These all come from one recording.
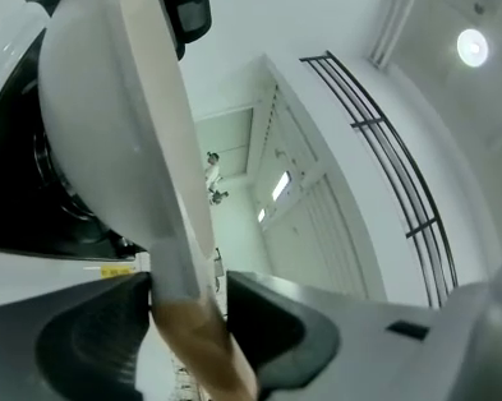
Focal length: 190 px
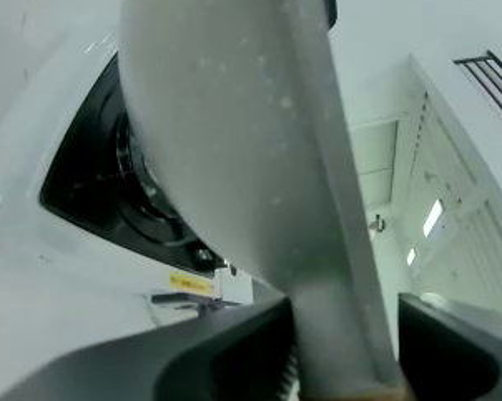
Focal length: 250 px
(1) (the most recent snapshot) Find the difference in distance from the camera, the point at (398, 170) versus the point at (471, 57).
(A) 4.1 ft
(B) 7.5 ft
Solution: (B) 7.5 ft
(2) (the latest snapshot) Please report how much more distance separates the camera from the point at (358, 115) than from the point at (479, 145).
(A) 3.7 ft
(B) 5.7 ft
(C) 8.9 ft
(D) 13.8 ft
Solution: (B) 5.7 ft
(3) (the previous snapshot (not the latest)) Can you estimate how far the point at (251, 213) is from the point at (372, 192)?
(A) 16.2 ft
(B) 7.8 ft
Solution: (A) 16.2 ft
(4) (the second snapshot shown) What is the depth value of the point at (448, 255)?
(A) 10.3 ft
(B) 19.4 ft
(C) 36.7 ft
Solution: (A) 10.3 ft
